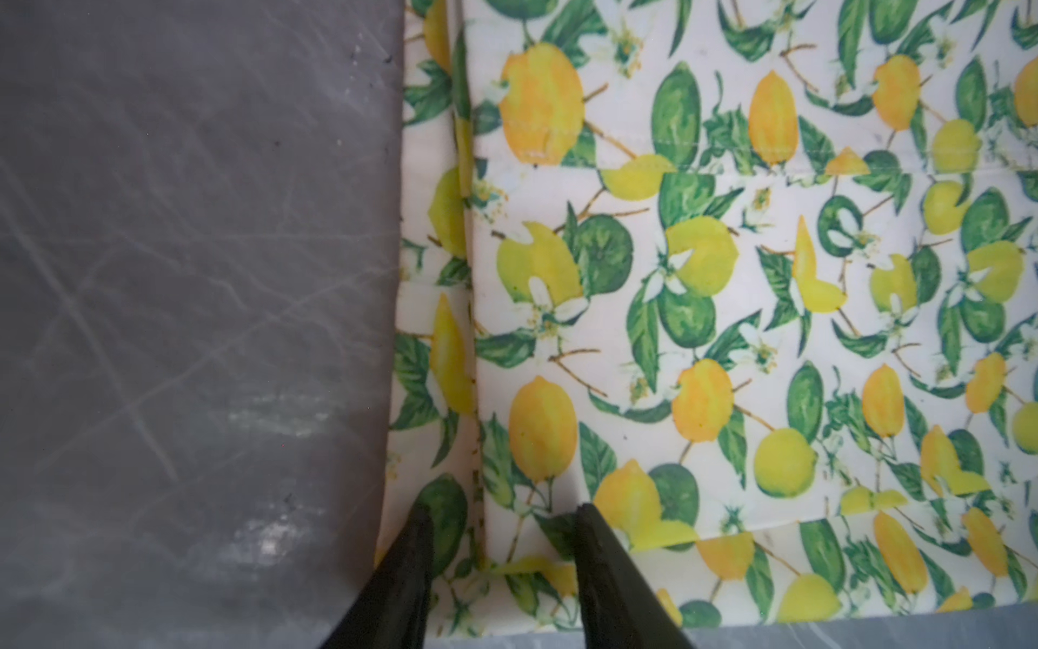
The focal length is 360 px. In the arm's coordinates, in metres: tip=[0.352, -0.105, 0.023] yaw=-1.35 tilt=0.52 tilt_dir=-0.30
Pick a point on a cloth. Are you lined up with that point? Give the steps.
Cloth: at (719, 300)
Spot straight below the gripper: (509, 524)
Gap right in the picture ~ 0.066 m
Gap up in the picture ~ 0.055 m
Picture right, in the arm's axes = (cos(yaw), sin(yaw)) = (cos(-1.35), sin(-1.35)) = (0.219, -0.976)
Picture up, in the arm's axes = (-sin(yaw), cos(yaw)) = (0.976, 0.219)
Move = gap right * picture right + gap up * picture up = 0.066 * (0.219, -0.976) + 0.055 * (0.976, 0.219) = (0.068, -0.052) m
New position = tip + move = (0.352, -0.105) + (0.068, -0.052) = (0.420, -0.157) m
Length of the move = sqrt(0.068**2 + (-0.052)**2) = 0.086 m
Lined up (within 0.02 m)? 0.086 >= 0.02, so no
